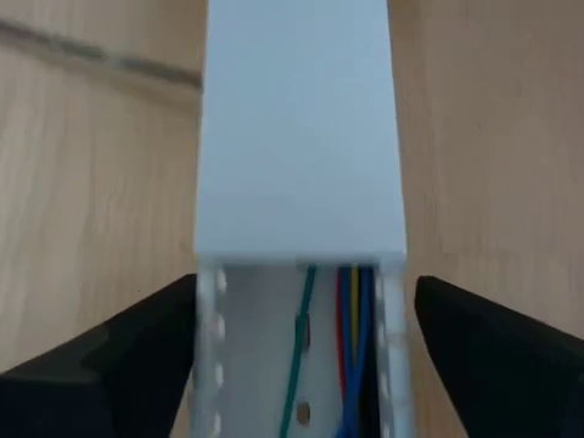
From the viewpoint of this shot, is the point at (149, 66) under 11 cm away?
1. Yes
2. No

2

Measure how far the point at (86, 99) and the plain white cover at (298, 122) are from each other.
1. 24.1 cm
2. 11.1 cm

2

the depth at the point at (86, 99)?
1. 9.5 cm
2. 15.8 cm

2

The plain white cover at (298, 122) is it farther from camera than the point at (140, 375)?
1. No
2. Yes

2

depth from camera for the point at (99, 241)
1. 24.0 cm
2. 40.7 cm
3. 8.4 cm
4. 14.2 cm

4

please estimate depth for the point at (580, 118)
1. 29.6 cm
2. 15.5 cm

2

